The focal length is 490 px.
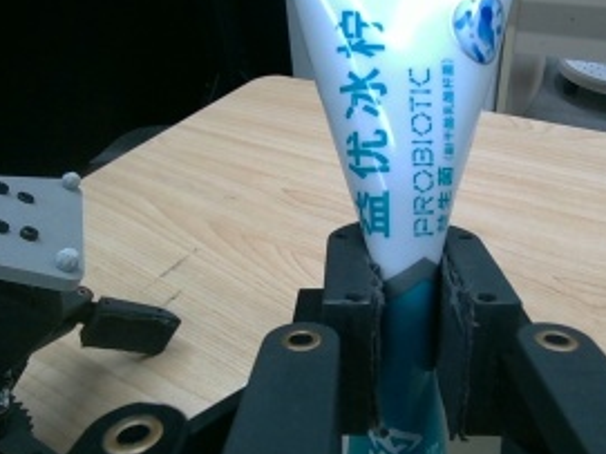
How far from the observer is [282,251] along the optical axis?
0.304 m

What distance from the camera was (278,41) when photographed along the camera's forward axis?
57.55 inches

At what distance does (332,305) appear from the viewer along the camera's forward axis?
7.6 cm

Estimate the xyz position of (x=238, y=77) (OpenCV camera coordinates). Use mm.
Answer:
(-187, -443, 1470)

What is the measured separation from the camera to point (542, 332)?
0.229 feet

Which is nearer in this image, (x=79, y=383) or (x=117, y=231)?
(x=79, y=383)

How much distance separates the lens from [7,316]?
0.445ft

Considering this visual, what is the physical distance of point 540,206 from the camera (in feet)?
1.009

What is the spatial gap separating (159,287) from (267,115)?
0.747 feet

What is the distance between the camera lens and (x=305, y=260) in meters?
0.295

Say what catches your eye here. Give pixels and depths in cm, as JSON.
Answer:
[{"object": "tube", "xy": [403, 108], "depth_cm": 8.0}]

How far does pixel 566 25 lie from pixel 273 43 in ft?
2.659

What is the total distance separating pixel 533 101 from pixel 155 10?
130.5 cm

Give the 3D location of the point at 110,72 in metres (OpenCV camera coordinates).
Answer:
(-0.546, -0.443, 1.464)

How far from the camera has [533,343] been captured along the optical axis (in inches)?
2.64

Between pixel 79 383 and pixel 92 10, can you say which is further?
pixel 92 10

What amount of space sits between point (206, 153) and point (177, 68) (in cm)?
127.8

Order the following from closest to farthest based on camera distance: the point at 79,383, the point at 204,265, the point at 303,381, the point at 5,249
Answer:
the point at 303,381 → the point at 5,249 → the point at 79,383 → the point at 204,265
